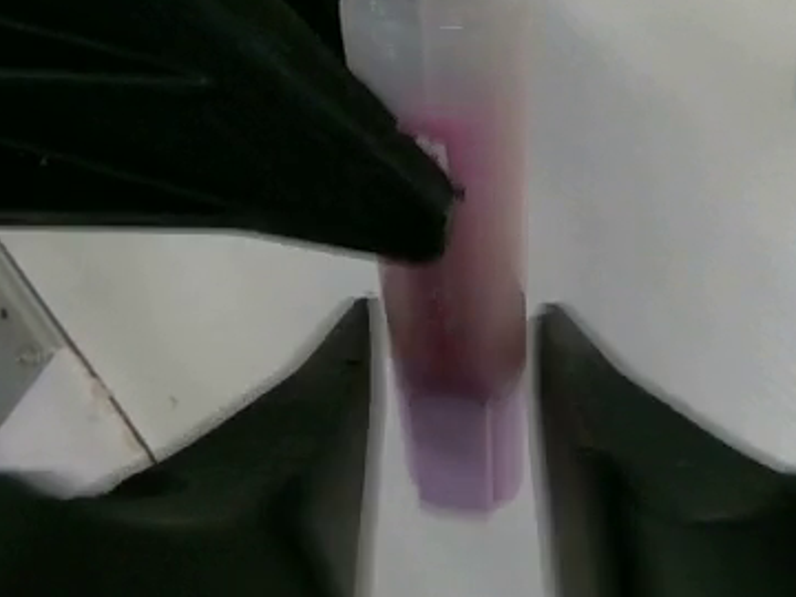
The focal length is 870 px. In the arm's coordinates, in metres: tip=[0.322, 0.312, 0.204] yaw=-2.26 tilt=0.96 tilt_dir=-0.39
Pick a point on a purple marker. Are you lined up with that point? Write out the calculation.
Purple marker: at (430, 21)
Where the gripper would land if lowered straight down: (457, 318)
Offset right in the picture ≈ 0.014 m, after correcting for the viewing angle (in raw pixels, the point is left of the landing spot)
Offset up in the picture ≈ 0.041 m
Picture right, in the arm's axes = (cos(yaw), sin(yaw)) = (cos(-2.26), sin(-2.26)) = (-0.636, -0.772)
Picture up, in the arm's axes = (-sin(yaw), cos(yaw)) = (0.772, -0.636)
Move = offset right · picture right + offset up · picture up = 0.014 · (-0.636, -0.772) + 0.041 · (0.772, -0.636) = (0.023, -0.037) m
New position = tip + move = (0.322, 0.312) + (0.023, -0.037) = (0.345, 0.275) m
Length of the move = √(0.023² + (-0.037)²) = 0.044 m
Lined up (within 0.02 m)? 0.044 ≥ 0.02, so no
